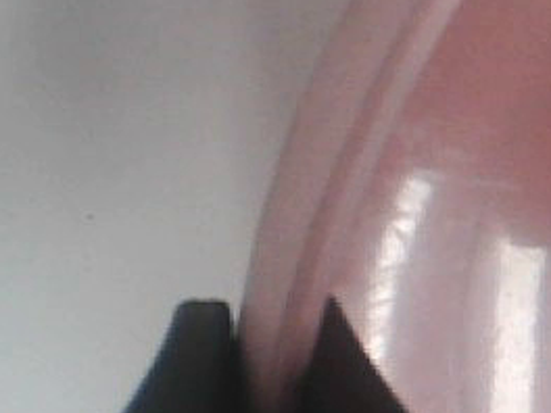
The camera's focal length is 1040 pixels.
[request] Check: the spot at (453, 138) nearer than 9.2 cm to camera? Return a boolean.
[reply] False
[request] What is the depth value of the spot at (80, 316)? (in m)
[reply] Around 0.187 m.
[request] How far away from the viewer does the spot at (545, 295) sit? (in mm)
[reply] Around 131 mm.
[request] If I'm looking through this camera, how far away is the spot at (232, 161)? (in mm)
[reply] Around 192 mm.
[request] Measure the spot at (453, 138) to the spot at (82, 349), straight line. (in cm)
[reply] Around 9.6 cm.
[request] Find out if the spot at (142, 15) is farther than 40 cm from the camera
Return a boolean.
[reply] False
